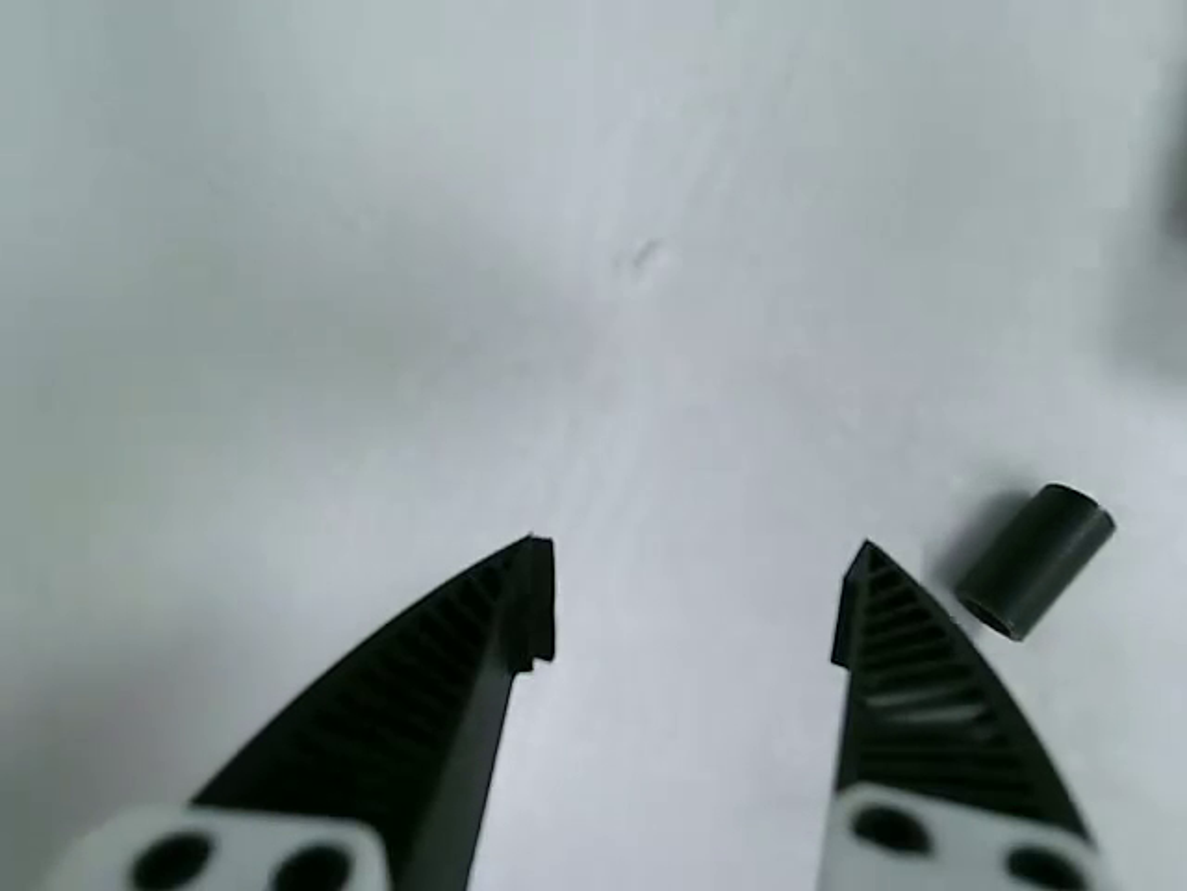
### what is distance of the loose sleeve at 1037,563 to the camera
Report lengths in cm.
18.1 cm.

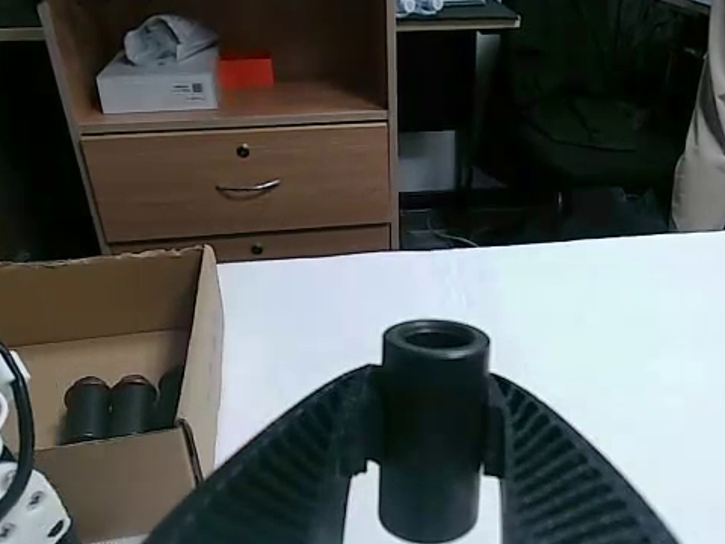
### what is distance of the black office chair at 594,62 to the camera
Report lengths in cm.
138.9 cm.

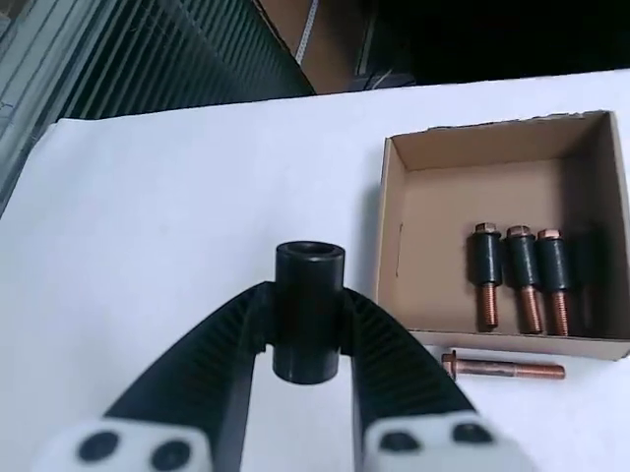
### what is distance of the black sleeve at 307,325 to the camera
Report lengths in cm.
12.9 cm.

